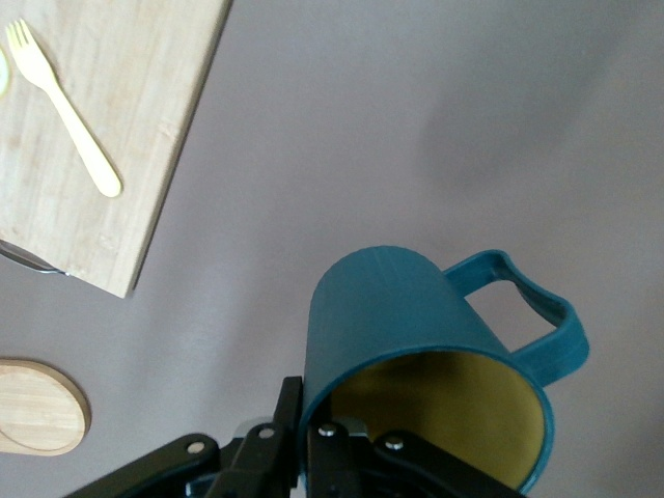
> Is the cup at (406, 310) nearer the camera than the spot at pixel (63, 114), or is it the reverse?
The cup at (406, 310).
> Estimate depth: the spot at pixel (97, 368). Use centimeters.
About 45.7 centimeters.
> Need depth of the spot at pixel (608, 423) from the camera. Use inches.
About 17.2 inches.
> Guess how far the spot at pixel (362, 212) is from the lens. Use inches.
About 15.1 inches.
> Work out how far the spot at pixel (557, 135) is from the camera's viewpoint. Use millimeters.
About 350 millimeters.
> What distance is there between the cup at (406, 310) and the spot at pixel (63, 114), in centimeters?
About 37.0 centimeters.
